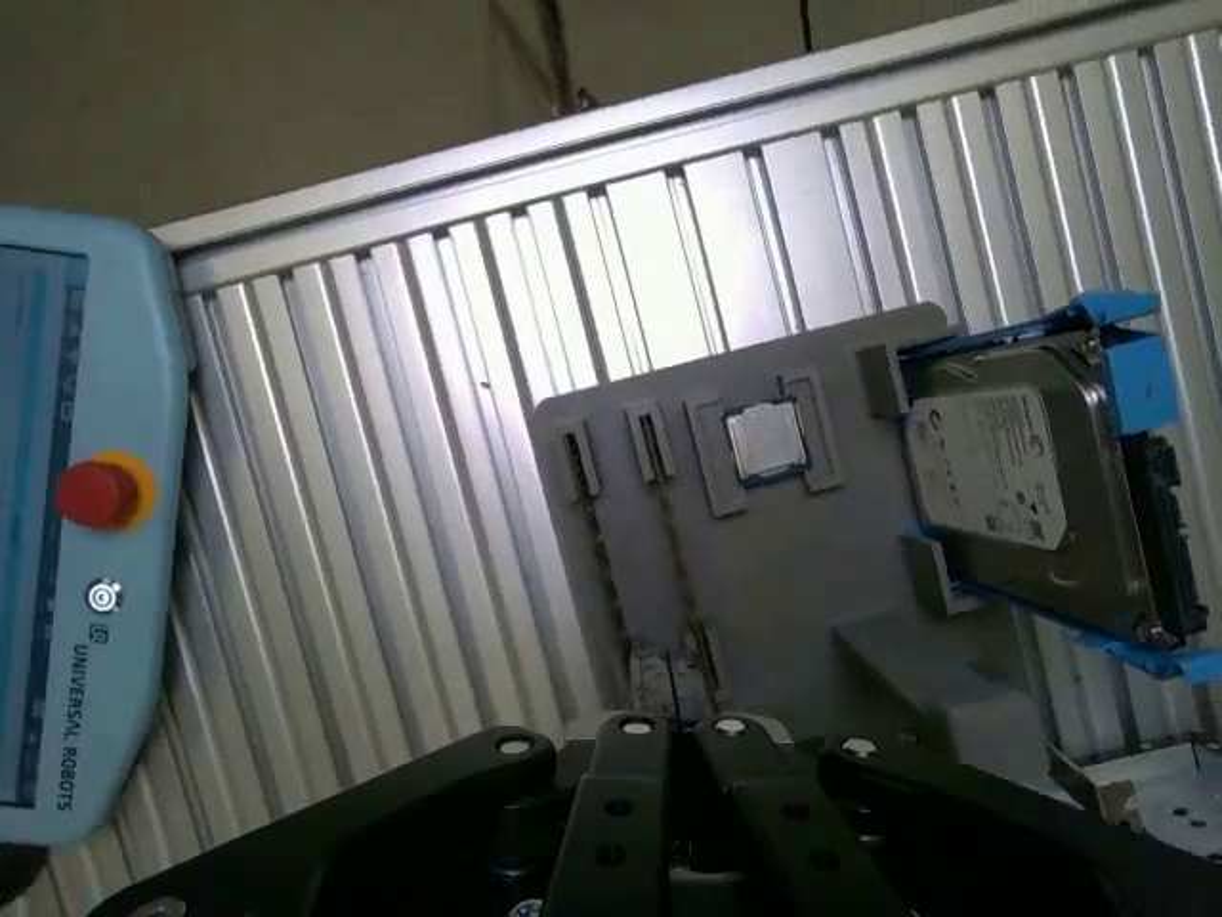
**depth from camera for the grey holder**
Relative to the camera, the grey holder sits at a depth of 0.371 metres.

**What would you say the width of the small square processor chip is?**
The physical width of the small square processor chip comes out to 0.034 metres.

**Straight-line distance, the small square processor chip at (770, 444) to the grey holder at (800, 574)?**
The vector from the small square processor chip to the grey holder has a length of 0.068 metres.

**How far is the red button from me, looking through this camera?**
The estimated depth of the red button from the camera is 0.324 metres.

